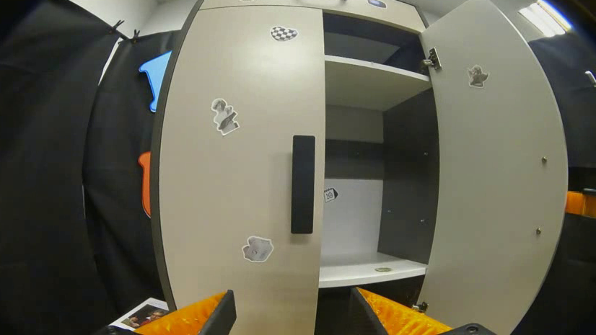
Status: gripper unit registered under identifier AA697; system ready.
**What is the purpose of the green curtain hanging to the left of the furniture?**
The curtain is black, not green; its purpose is not evident.

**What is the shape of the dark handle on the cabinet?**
A vertical rectangular bar

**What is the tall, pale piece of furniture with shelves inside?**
A cabinet

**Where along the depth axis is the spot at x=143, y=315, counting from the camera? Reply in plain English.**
It's 16.6 inches away.

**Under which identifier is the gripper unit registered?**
AA697

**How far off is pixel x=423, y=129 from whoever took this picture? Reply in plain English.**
Somewhere near 17.3 inches.

